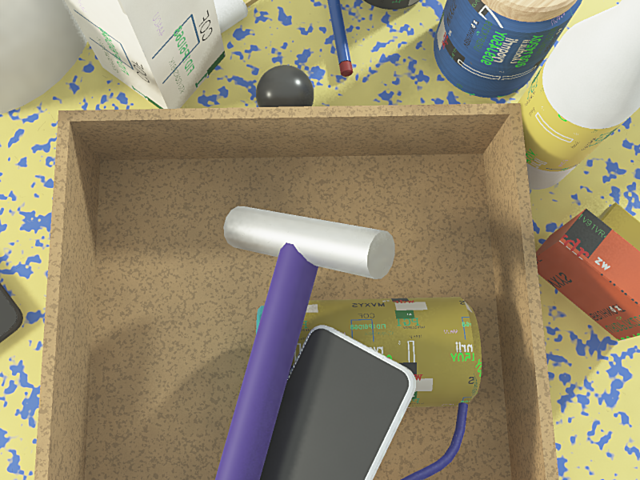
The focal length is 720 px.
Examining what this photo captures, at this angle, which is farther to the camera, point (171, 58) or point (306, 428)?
point (171, 58)

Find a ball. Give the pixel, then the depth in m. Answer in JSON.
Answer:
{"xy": [285, 88], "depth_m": 0.504}

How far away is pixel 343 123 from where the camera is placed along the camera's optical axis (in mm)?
476

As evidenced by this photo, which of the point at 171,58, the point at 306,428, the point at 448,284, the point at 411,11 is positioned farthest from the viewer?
the point at 411,11

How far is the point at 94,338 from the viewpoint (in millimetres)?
498

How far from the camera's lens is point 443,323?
1.439ft

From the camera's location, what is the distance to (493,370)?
19.64 inches

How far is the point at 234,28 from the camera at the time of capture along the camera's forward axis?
0.562 metres

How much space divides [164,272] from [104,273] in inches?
1.67

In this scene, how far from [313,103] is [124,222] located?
0.167m

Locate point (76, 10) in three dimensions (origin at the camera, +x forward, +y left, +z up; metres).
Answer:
(0.465, 0.158, 0.149)

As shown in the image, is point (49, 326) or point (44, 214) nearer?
point (49, 326)

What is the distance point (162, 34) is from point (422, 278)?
0.241 meters

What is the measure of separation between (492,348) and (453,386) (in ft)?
0.259

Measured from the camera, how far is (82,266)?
48.0cm

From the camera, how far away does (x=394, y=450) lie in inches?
19.07

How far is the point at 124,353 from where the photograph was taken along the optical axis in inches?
19.54

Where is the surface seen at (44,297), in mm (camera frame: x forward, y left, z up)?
(507, 195, -40)

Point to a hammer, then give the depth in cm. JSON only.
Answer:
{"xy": [286, 314], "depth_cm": 40.8}
